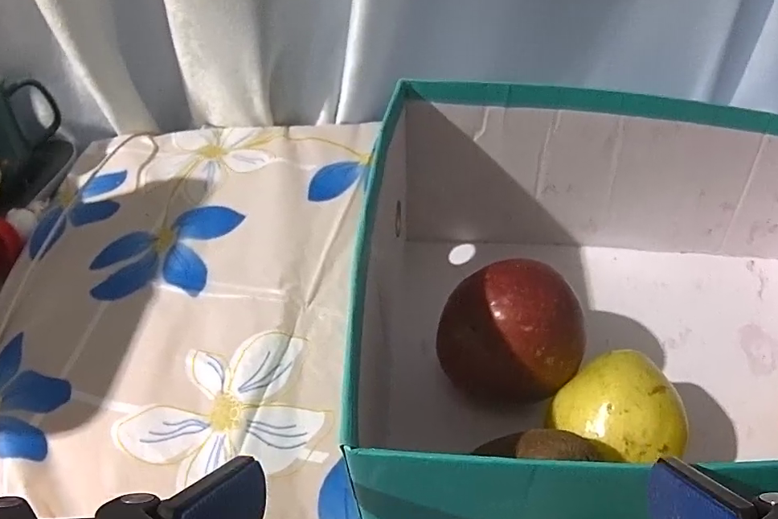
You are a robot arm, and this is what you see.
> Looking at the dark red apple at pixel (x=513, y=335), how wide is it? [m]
0.063 m, roughly.
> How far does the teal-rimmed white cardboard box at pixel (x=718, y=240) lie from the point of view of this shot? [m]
The teal-rimmed white cardboard box at pixel (x=718, y=240) sits about 0.359 m away.
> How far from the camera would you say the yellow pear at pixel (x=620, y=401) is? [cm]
I'd estimate 22.5 cm.
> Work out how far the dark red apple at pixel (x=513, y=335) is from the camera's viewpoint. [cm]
Maybe 24.3 cm.
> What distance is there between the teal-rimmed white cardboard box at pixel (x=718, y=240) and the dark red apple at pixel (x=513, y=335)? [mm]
approx 195 mm
